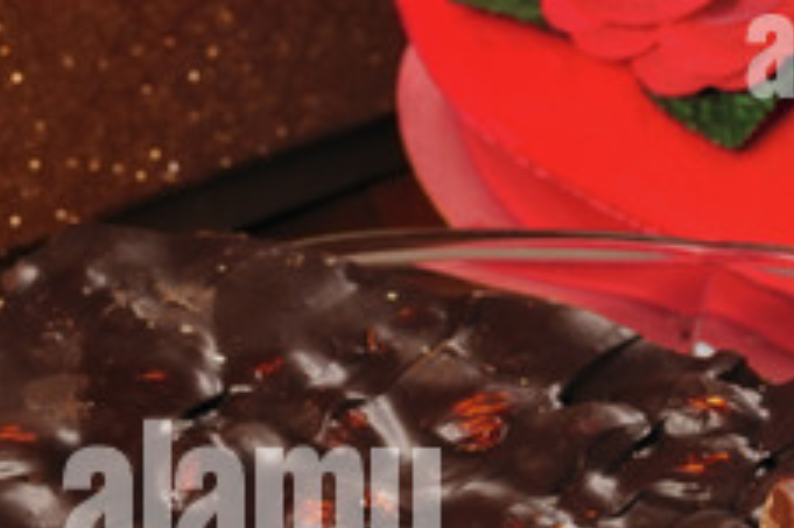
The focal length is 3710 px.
<question>Range to the chocolate candy seen at column 341, row 365? [centimeters] Digits only.</question>
<answer>58.7</answer>
<question>what is distance of the green leaf seen at column 722, row 113 to the camera
[centimeters] Digits only.</question>
<answer>64.6</answer>
